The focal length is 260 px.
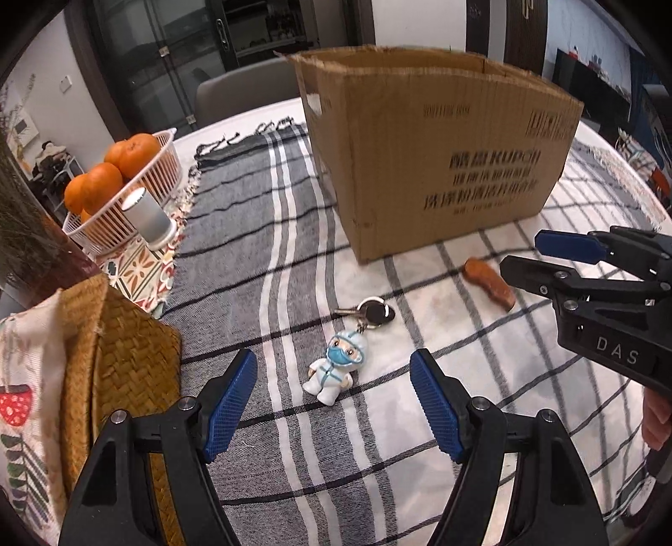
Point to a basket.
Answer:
(111, 225)

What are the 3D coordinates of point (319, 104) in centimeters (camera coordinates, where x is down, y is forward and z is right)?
(-12.0, 14.1, -0.9)

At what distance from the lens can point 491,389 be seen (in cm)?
14.8

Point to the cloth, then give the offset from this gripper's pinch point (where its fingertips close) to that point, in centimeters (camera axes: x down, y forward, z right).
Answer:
(269, 260), offset (-5.7, 9.7, -5.7)

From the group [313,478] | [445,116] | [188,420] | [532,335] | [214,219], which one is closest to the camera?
[188,420]

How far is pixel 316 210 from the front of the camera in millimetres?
254

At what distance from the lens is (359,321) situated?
185 millimetres

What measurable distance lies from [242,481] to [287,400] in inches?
2.83

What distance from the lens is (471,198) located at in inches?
6.83

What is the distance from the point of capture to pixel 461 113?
0.359ft

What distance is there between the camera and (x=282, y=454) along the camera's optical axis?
14.4 centimetres

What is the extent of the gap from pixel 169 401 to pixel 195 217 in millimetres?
213

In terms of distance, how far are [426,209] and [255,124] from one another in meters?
0.42

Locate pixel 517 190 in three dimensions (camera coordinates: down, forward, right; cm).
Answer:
(-8.5, 17.6, 16.5)

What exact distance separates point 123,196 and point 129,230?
0.06 m

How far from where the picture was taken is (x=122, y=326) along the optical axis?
127 mm

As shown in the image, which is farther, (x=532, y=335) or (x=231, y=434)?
(x=532, y=335)

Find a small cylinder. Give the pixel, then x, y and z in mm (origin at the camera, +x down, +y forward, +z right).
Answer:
(148,213), at (-82, 231, -212)

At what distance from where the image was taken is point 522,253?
0.20 meters

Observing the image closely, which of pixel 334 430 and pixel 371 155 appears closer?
pixel 371 155
